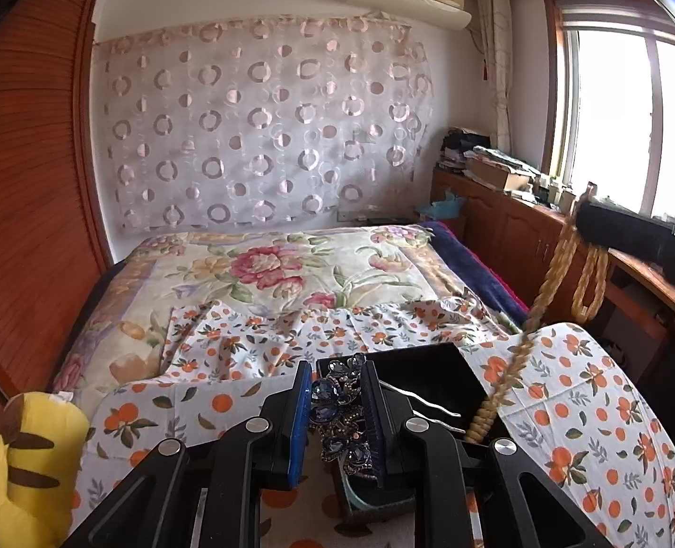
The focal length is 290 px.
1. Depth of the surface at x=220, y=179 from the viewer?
5.8 feet.
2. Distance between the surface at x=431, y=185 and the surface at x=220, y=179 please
5.1 feet.
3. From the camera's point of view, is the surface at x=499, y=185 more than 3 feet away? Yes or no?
Yes.
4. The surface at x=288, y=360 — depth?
2.1 feet.
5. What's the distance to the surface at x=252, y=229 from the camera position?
6.6 feet.
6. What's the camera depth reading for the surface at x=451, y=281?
3.3 feet.
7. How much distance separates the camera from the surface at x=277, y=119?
5.5 feet.
